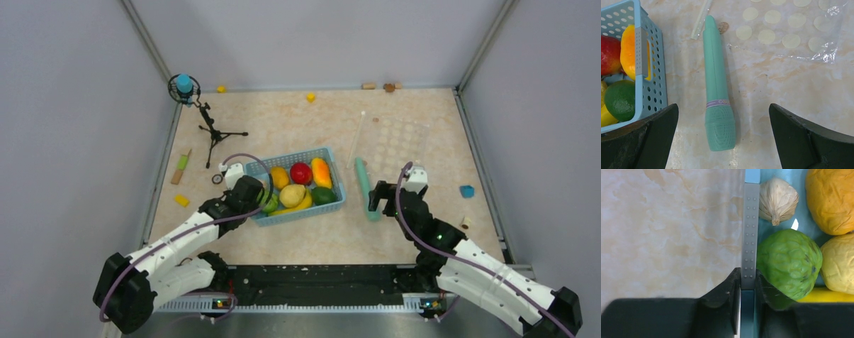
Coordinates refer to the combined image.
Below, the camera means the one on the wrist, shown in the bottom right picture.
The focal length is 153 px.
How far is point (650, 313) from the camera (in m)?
0.03
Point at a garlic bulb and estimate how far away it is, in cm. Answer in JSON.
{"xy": [777, 200], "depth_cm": 14.7}
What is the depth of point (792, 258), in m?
0.13
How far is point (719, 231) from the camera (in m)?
0.19
